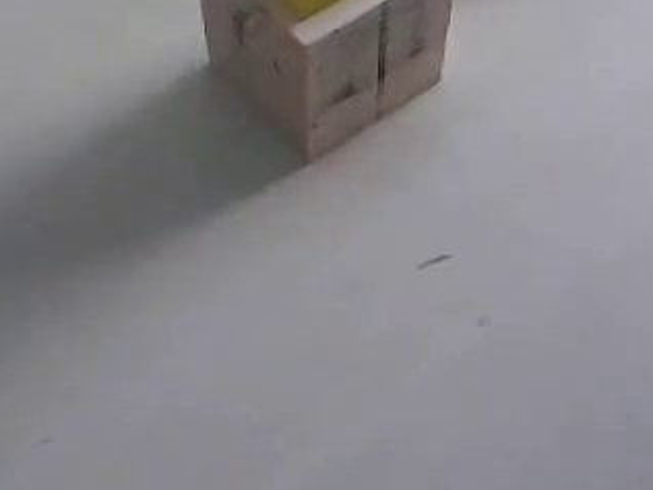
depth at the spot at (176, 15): 494 mm
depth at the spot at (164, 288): 415 mm
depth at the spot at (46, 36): 487 mm
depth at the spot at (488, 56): 479 mm
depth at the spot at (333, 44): 391 mm
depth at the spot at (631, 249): 423 mm
